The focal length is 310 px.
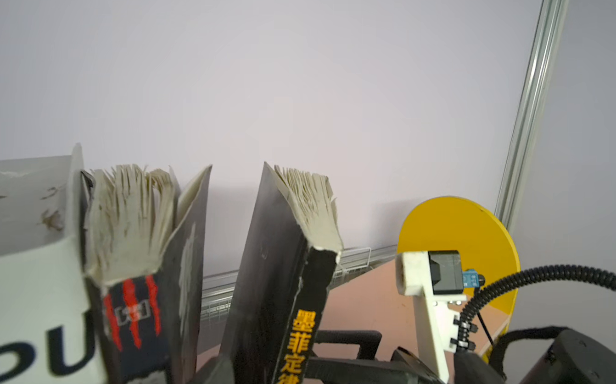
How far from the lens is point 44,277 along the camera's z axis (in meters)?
0.080

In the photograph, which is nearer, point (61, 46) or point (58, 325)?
point (58, 325)

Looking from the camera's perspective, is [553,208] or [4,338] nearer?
[4,338]

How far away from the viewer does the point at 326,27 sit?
0.455m

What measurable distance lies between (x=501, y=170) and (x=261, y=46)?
25.28 inches

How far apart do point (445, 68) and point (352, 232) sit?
13.49 inches

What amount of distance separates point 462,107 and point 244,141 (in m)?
0.452

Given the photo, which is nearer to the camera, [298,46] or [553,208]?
[298,46]

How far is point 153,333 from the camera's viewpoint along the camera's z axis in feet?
0.310

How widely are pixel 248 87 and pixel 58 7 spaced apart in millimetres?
198

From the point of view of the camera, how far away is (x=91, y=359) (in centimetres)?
9.0

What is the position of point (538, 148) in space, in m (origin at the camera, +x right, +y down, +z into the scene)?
(0.551, -0.098, 0.687)

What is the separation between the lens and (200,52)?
0.398 metres

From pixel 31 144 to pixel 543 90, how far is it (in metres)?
0.905

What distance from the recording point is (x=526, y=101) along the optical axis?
2.252ft

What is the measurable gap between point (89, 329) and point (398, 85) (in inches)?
21.30

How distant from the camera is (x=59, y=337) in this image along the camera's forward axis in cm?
8.5

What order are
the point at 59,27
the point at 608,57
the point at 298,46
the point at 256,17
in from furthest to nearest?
1. the point at 608,57
2. the point at 298,46
3. the point at 256,17
4. the point at 59,27

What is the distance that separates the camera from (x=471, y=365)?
0.080 meters

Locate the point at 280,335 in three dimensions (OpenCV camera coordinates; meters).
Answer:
(-0.009, 0.049, 0.114)

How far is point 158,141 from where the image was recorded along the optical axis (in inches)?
15.97

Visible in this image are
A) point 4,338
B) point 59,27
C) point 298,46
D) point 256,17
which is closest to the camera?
point 4,338

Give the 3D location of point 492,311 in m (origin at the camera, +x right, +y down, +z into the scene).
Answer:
(0.271, 0.164, 0.423)
